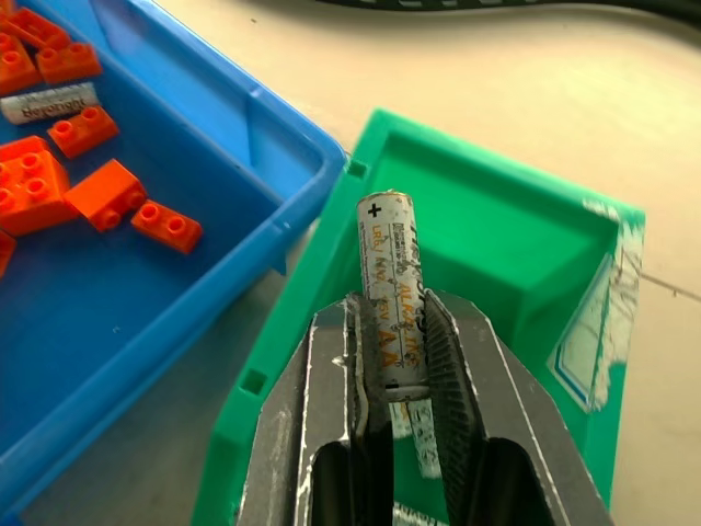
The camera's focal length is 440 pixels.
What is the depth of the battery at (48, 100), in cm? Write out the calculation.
Actual size ≈ 1.5 cm
Edges: (46, 89), (52, 118)
Size in pixels = √((52 - 46)² + (118 - 89)²) = 30 px
Depth = focal length · actual size / size in pixels = 440 · 1.5 / 30 = 22.0 cm
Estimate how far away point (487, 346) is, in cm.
6.9
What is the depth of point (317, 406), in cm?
6.0
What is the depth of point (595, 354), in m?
0.141
